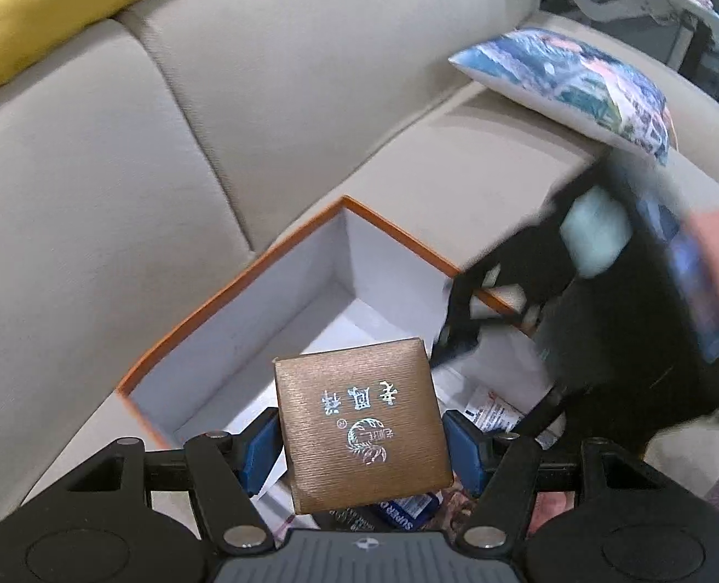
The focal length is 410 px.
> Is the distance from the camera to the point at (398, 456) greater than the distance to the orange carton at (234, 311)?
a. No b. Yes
a
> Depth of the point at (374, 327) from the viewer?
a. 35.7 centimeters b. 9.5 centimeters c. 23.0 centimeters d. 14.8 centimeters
a
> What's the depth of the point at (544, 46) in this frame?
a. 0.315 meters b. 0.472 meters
b
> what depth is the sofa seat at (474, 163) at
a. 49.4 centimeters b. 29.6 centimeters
a
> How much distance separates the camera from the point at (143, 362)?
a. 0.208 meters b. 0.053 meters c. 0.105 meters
a
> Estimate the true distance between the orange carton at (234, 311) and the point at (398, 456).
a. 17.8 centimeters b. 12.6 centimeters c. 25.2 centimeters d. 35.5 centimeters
a
